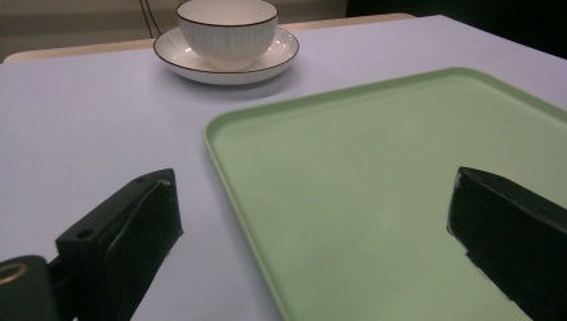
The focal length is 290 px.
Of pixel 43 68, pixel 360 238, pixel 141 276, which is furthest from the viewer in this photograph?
pixel 43 68

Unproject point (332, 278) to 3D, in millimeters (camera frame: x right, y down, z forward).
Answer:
(30, 73, 179)

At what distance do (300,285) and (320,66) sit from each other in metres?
0.31

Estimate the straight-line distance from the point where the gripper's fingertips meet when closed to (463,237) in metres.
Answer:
0.05

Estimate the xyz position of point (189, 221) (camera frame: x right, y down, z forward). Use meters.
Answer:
(-0.067, 0.043, 0.205)

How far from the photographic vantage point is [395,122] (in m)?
0.31

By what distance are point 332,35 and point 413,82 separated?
0.18 meters

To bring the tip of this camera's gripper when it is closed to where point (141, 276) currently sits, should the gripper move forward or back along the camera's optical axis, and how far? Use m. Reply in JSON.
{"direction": "back", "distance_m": 0.045}

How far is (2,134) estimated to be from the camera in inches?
10.15

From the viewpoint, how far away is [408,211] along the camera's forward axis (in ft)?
0.73

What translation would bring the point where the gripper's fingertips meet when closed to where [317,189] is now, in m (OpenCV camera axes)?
(0.017, 0.015, 0.119)

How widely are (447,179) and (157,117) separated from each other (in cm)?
27.9

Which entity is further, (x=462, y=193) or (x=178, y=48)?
(x=178, y=48)

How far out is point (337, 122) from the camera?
0.984ft

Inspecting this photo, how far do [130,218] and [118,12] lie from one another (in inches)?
54.99

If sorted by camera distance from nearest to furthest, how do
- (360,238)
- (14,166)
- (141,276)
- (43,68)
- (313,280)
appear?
(141,276)
(313,280)
(360,238)
(14,166)
(43,68)

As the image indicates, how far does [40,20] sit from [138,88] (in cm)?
110.5

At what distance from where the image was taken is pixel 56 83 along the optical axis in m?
0.33

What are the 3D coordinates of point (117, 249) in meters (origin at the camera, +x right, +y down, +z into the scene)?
(-0.035, 0.019, 0.060)

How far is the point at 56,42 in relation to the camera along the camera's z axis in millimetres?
1136

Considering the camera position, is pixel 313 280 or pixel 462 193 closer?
pixel 462 193

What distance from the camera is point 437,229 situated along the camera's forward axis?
21.2 centimetres

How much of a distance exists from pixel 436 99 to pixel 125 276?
37.4 cm

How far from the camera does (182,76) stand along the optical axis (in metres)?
0.36

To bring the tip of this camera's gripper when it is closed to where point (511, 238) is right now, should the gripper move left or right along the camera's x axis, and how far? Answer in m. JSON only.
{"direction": "right", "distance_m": 0.044}

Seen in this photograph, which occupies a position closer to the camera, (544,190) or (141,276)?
(141,276)

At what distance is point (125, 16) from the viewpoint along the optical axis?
3.866ft
